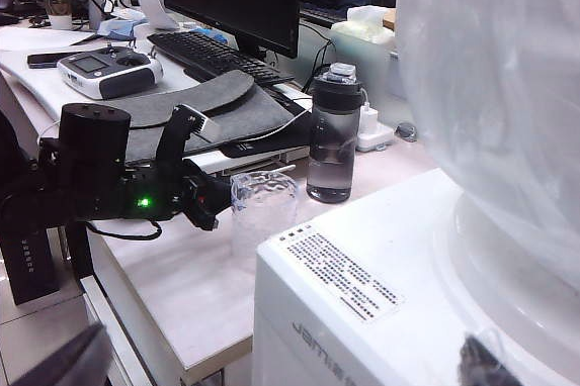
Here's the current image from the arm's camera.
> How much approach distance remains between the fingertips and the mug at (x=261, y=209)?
Roughly 33.8 cm.
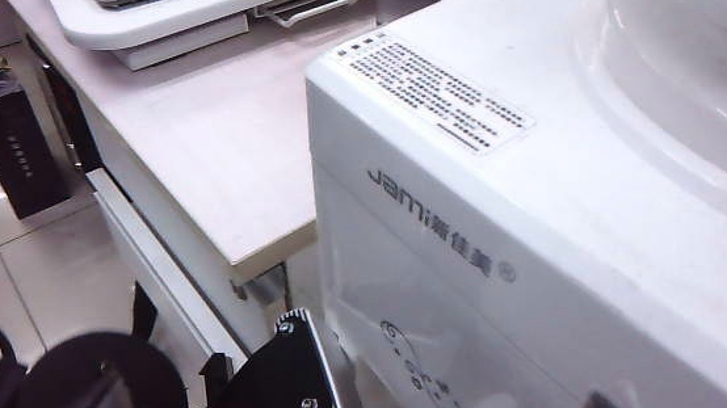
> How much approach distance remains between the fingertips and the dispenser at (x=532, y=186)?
Roughly 8.1 cm.
